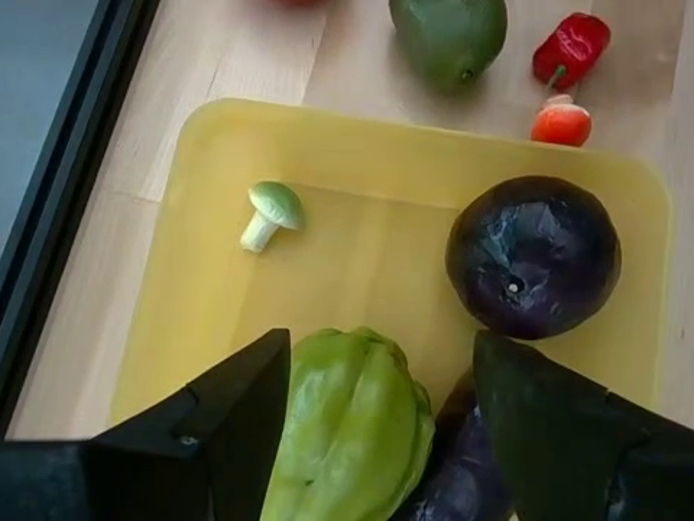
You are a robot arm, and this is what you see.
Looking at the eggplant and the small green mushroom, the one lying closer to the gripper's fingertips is the eggplant.
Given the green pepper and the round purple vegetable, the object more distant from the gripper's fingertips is the round purple vegetable.
